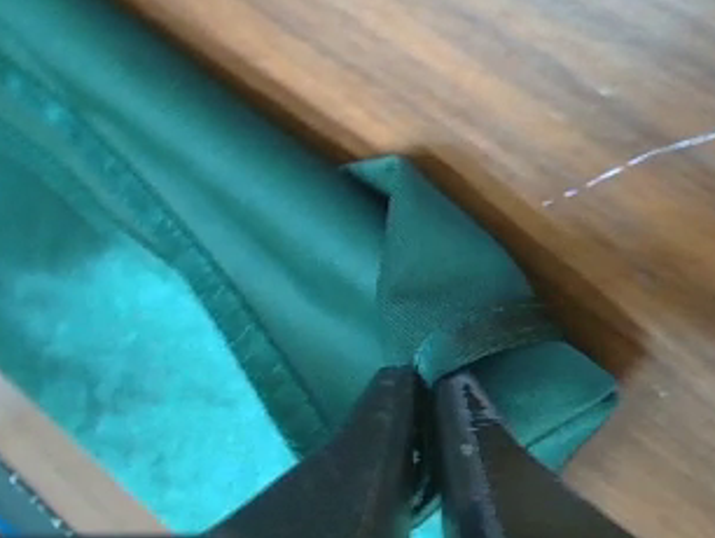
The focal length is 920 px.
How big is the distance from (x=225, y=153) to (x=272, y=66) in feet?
0.07

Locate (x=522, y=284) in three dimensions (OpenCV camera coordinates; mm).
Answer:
(30, 3, 164)

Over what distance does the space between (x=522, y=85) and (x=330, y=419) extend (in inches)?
2.60

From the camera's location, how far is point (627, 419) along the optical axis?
0.556 feet

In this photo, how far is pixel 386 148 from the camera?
6.93 inches

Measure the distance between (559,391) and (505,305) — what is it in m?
0.02

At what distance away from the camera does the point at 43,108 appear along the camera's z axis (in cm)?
23.7

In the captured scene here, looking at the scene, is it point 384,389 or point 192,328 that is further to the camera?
point 192,328

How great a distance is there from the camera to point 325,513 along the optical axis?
90 mm

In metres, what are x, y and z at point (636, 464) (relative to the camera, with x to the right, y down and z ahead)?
(0.054, 0.038, 0.174)

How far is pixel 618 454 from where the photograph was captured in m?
0.18

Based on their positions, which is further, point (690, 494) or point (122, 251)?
point (122, 251)

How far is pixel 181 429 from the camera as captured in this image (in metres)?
0.27

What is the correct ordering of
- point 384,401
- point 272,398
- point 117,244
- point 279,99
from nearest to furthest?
1. point 384,401
2. point 279,99
3. point 272,398
4. point 117,244

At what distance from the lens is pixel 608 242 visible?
15.2cm

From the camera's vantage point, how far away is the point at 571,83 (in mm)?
142

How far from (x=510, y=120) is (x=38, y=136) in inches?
5.62

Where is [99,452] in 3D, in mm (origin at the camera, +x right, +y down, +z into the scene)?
(-84, 60, 308)

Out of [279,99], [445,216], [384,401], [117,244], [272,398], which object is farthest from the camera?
[117,244]

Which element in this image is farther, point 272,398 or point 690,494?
point 272,398

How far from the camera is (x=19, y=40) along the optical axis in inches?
8.82

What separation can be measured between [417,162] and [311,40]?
30 mm

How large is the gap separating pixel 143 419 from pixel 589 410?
16.1 centimetres
